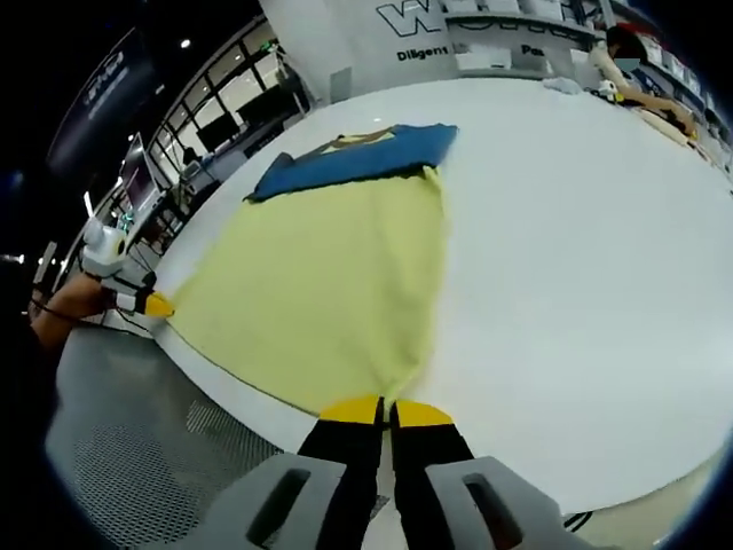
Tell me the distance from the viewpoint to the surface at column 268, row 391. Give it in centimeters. 15.0 cm
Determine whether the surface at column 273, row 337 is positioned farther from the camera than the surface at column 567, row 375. Yes
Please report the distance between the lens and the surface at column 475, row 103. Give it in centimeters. 39.5 cm
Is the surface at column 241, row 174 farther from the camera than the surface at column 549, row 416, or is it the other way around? The surface at column 241, row 174
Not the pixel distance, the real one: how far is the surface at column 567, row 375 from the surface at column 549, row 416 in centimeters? 2.6 cm
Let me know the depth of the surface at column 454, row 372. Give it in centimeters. 12.4 cm
